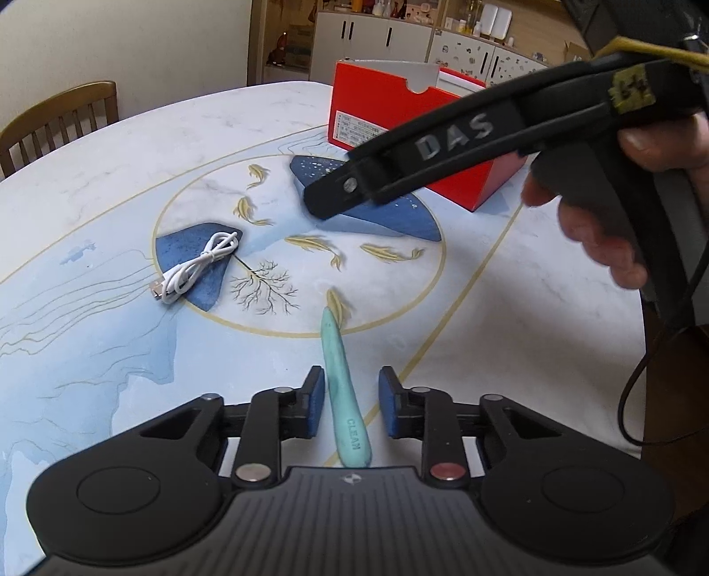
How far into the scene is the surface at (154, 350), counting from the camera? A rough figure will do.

The surface at (154, 350) sits about 17 centimeters away.

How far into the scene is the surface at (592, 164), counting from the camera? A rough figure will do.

The surface at (592, 164) sits about 10 centimeters away.

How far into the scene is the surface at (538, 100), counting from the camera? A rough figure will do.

The surface at (538, 100) sits about 7 centimeters away.

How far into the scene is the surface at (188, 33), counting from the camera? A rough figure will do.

The surface at (188, 33) sits about 81 centimeters away.

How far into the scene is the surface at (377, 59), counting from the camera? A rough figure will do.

The surface at (377, 59) sits about 190 centimeters away.

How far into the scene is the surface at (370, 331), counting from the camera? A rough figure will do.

The surface at (370, 331) sits about 20 centimeters away.

